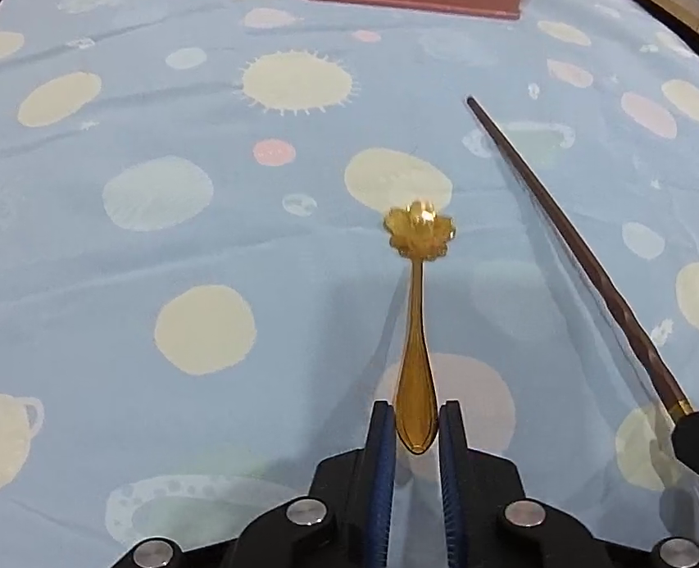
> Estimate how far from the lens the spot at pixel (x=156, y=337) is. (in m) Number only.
0.164
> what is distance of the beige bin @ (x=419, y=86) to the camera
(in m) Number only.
Not in frame
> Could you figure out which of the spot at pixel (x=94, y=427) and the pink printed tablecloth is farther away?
Not in the image
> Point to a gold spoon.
(x=416, y=316)
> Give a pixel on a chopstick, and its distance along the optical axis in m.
(x=580, y=251), 0.203 meters
